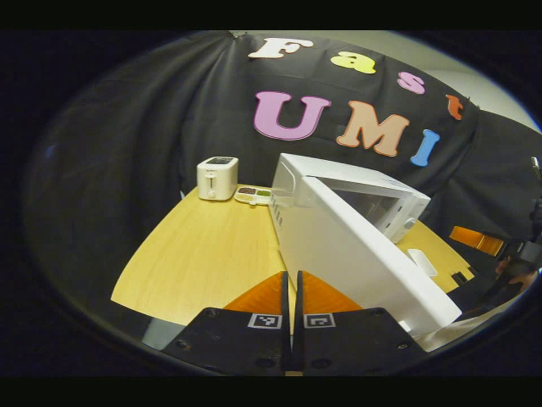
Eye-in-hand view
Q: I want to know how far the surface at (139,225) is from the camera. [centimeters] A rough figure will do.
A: 59 cm
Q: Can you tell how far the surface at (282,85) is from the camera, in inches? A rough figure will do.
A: 25 in
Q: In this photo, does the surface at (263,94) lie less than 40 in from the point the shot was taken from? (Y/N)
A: Y
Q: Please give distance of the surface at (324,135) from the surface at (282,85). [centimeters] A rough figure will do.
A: 32 cm
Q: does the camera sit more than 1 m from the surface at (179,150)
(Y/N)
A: N
